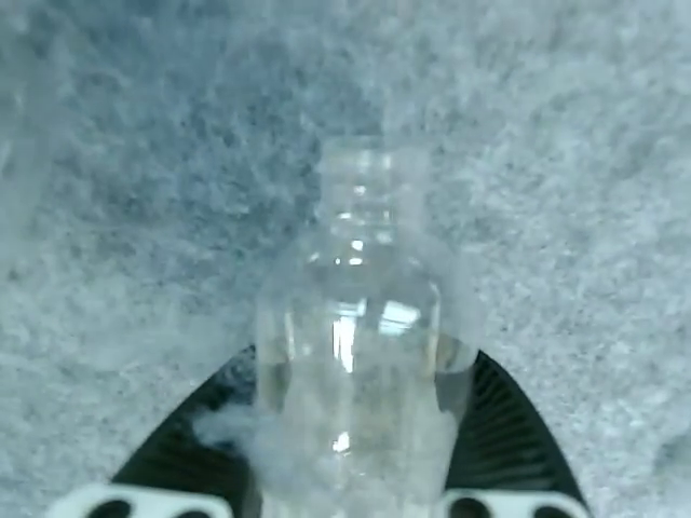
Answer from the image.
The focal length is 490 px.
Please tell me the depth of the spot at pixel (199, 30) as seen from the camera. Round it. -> 9 centimetres
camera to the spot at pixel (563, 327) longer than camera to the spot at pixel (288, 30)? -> yes
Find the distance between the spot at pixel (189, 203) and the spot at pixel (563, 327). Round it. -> 9 centimetres
